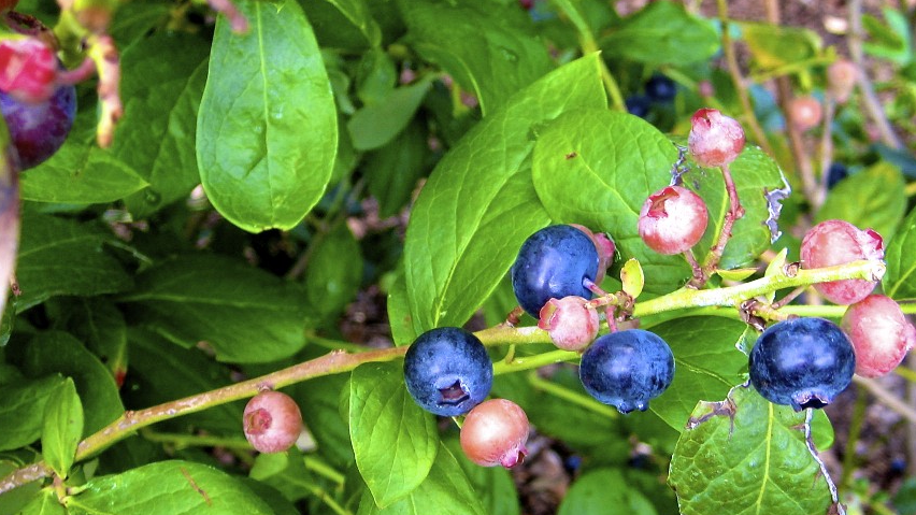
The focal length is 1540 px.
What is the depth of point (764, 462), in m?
0.228
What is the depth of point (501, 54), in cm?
28.4
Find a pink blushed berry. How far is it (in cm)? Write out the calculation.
Location: (839, 253)
Endpoints: (824, 222), (861, 298)
Apparent size = √((861 − 824)² + (298 − 222)²) = 85 px
Physical size ≈ 1.2 cm
Depth = focal length × physical size / apparent size = 1540 × 1.2 / 85 = 21.7 cm
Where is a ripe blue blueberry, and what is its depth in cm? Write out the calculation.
Location: (801, 363)
Endpoints: (749, 370), (856, 355)
Apparent size = √((856 − 749)² + (370 − 355)²) = 108 px
Physical size ≈ 1.4 cm
Depth = focal length × physical size / apparent size = 1540 × 1.4 / 108 = 20.0 cm
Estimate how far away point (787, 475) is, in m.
0.228
